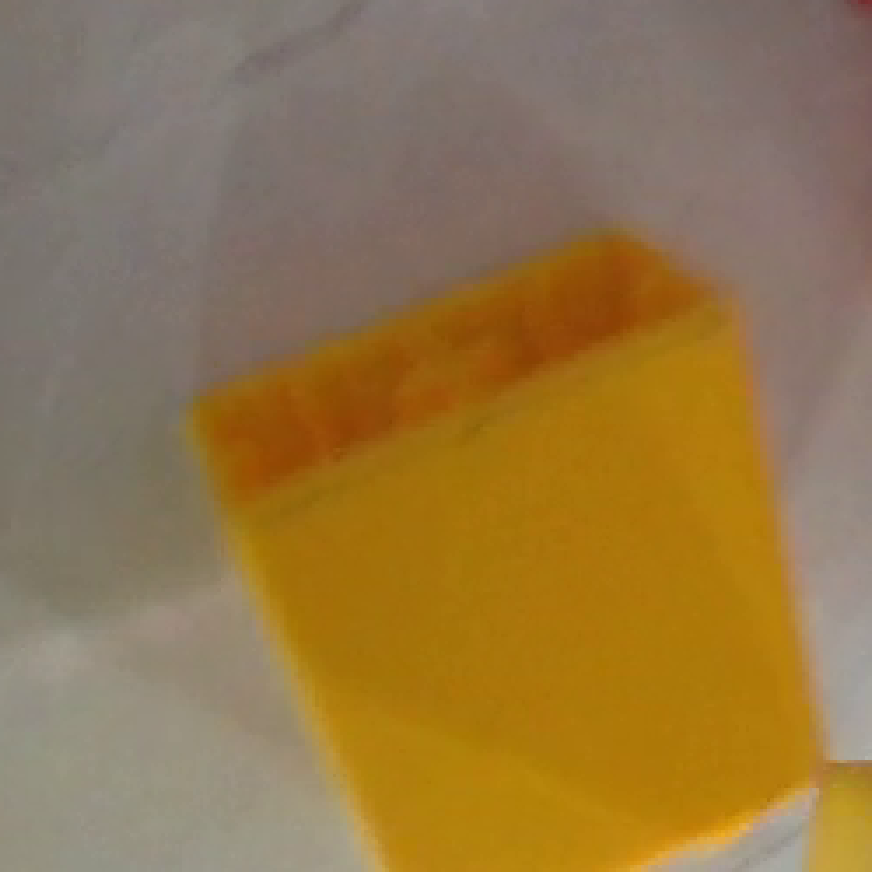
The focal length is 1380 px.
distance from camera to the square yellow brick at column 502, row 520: 77 mm
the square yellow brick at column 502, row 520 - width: 30 mm
